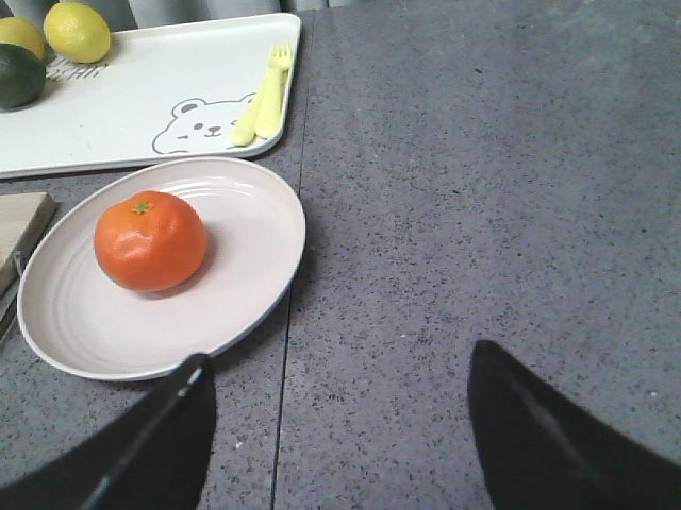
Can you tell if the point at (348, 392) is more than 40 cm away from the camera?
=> No.
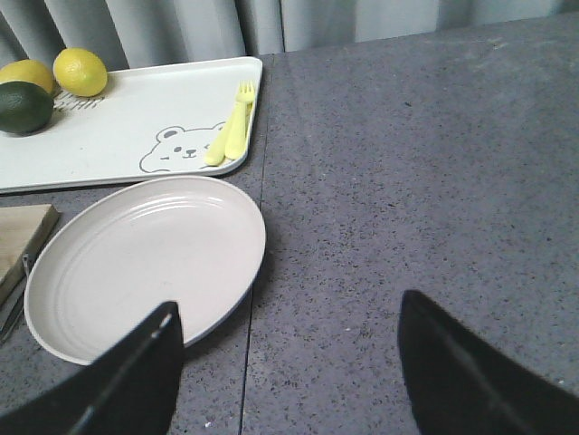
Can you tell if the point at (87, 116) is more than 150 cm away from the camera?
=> No.
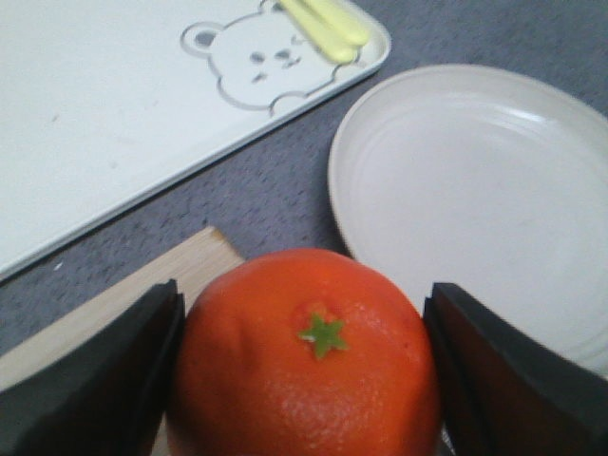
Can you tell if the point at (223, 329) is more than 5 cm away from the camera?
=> Yes.
